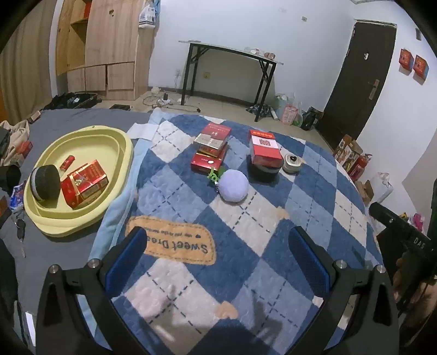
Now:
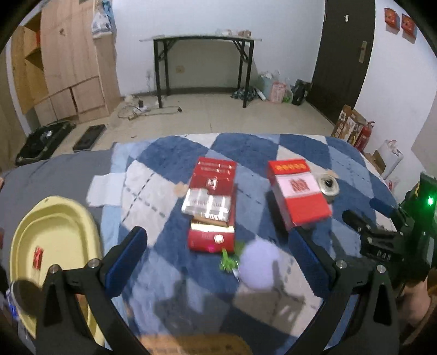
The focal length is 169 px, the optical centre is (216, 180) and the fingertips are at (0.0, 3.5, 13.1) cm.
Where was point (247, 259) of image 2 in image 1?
[225, 176]
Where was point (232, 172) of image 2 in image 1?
[227, 131]
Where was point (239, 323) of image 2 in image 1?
[210, 219]
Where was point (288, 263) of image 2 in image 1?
[253, 194]
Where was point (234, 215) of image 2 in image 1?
[223, 157]
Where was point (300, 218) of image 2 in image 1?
[259, 154]
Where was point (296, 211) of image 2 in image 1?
[258, 151]
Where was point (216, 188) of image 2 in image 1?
[216, 136]
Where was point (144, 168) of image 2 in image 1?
[172, 125]
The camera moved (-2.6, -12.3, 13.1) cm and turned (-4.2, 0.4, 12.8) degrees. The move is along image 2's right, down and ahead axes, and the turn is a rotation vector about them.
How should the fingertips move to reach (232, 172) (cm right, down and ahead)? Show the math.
In image 1: (227, 131)
Lens distortion: small
Corrected for the turn = (227, 131) rotated by (4.2, -0.4, -12.8) degrees = (213, 116)
Shift in y = 116 - 172 = -56 px
Pixels from centre = 116 - 180 = -64 px
Depth = (focal length * move down - pixels from centre * move ahead) / shift = (169 * (-12.3) - (-64) * 13.1) / (-56) = (-2078.7 - (-838.4)) / (-56) = -1240.3 / (-56) = 22.1 cm
Right of the camera = (x - centre x) * depth / focal length = (232 - 216) * 22.1 / 169 = 2.1 cm
Down from the camera = (y - centre y) * depth / focal length = (172 - 180) * 22.1 / 169 = -1.0 cm
Offset = (right, down, depth) - fingertips = (2.1, -1.0, 22.1) - (0.0, 3.5, 13.1) = (2.1, -4.5, 9.0) cm
Between the fingers? no
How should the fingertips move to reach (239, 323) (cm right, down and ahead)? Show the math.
In image 1: (210, 219)
Lens distortion: too large to triangulate
Estimated depth: about 14.4 cm
Right of the camera: about 2.7 cm
Down from the camera: about 16.8 cm
Offset = (right, down, depth) - fingertips = (2.7, 16.8, 14.4) - (0.0, 3.5, 13.1) = (2.7, 13.3, 1.3) cm
Between the fingers? no
